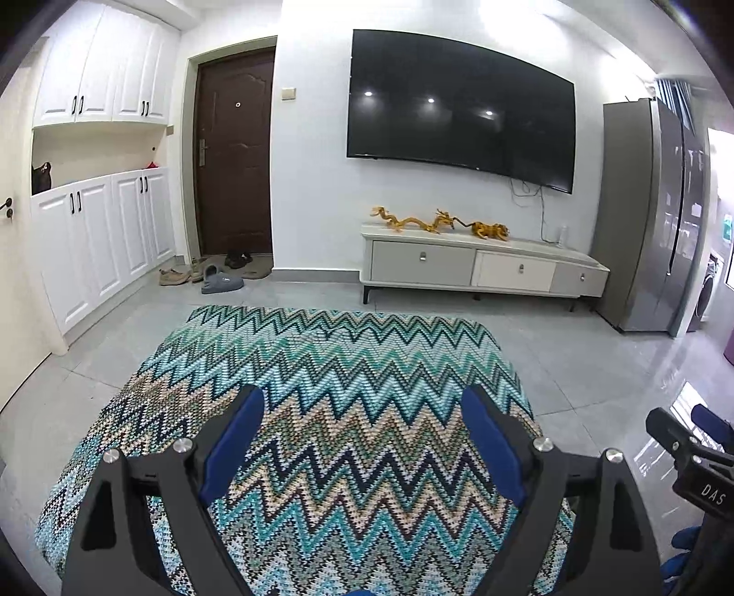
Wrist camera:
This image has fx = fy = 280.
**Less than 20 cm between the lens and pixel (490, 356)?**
nope

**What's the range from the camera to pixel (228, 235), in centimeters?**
233.8 cm from the camera.

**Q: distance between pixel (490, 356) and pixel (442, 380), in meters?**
Approximately 0.110 m.

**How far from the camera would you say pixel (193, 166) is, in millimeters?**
It's about 1992 mm away.

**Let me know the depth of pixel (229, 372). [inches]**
Roughly 14.7 in from the viewpoint.

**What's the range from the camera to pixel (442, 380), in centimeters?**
Pixel (442, 380) sits about 37.6 cm away.

